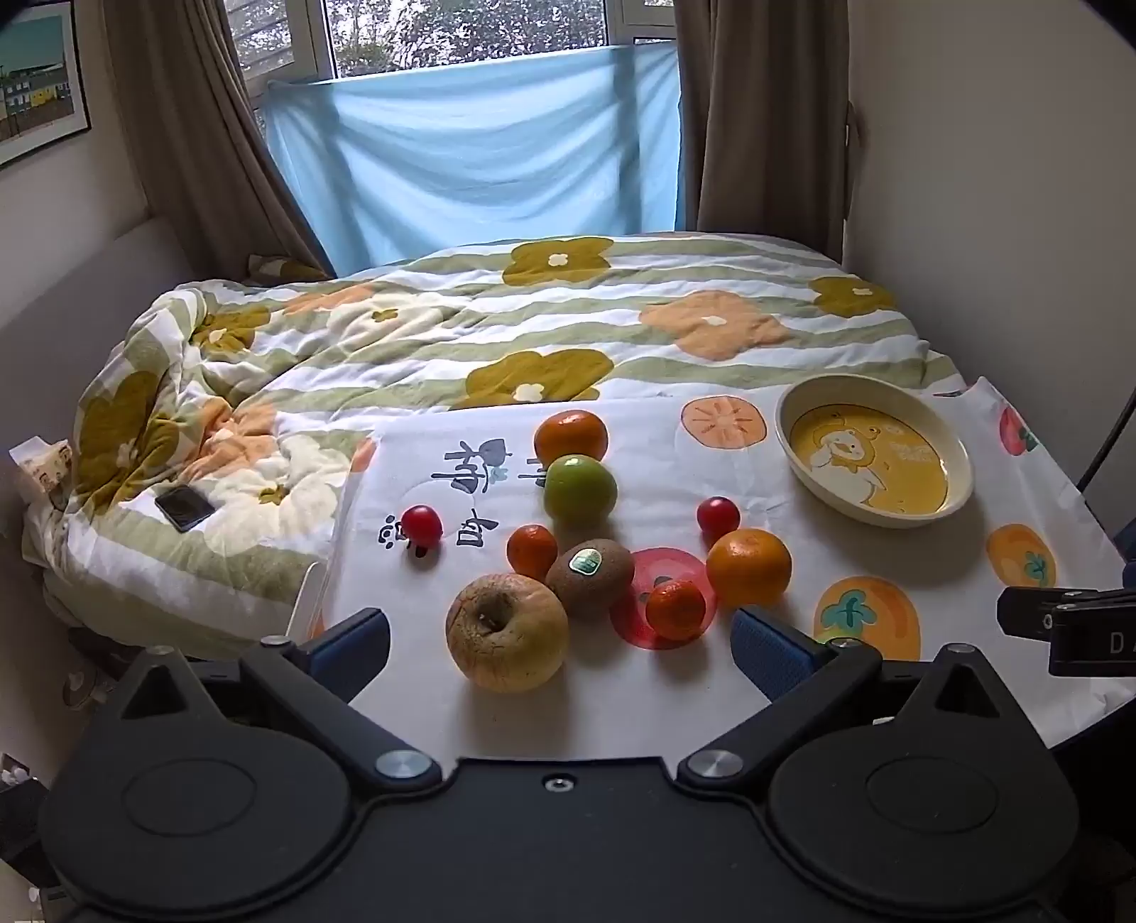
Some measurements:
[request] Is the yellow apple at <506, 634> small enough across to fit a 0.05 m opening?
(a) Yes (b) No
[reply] b
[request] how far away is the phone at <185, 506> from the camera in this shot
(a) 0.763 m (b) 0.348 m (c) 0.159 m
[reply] a
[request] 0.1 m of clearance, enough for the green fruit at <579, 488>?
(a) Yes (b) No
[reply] a
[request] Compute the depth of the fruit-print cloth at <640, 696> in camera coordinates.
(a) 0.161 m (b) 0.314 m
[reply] b
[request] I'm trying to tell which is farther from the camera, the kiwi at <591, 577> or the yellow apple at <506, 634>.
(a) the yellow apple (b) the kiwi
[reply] b
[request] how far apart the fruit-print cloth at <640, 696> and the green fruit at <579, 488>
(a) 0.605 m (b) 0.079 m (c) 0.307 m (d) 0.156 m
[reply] d
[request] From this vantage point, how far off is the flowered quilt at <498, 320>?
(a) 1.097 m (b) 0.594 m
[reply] a
